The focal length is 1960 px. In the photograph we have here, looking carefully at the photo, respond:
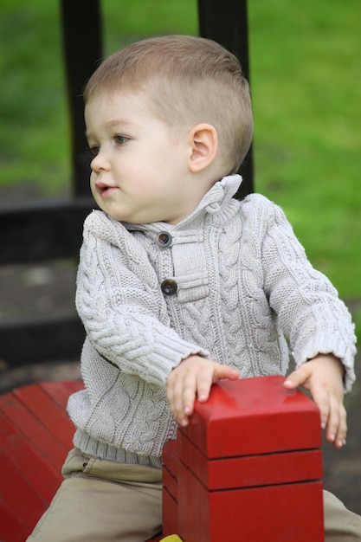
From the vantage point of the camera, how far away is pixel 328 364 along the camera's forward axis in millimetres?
3379

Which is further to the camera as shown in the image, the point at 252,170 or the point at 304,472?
the point at 252,170

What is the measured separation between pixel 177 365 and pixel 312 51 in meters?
14.3

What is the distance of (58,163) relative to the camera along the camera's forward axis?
15227mm

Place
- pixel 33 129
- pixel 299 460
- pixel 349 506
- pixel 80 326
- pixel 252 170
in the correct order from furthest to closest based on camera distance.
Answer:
pixel 33 129 > pixel 80 326 > pixel 349 506 > pixel 252 170 > pixel 299 460

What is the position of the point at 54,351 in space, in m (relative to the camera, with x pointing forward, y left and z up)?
(9.23, 0.59, -0.38)

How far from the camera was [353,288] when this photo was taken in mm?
10672

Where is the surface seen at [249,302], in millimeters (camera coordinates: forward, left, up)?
(4039, -143, -65)

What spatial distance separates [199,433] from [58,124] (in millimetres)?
13728

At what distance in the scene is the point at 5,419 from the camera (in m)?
5.95

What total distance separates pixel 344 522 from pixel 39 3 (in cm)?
1639

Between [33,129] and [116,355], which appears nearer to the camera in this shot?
[116,355]

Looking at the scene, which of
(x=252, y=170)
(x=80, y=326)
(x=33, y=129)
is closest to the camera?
(x=252, y=170)

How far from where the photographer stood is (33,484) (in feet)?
16.8

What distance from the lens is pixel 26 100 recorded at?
56.9ft

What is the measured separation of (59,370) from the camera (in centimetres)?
912

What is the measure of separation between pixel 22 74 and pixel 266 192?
16.8 feet

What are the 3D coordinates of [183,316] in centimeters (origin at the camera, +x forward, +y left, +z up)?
(398, -1, -9)

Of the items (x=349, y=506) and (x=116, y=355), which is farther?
(x=349, y=506)

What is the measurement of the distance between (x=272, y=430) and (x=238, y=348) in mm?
1114

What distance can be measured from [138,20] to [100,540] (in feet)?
49.3

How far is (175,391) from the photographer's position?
3.25 m

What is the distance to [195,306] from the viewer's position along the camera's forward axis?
398 centimetres
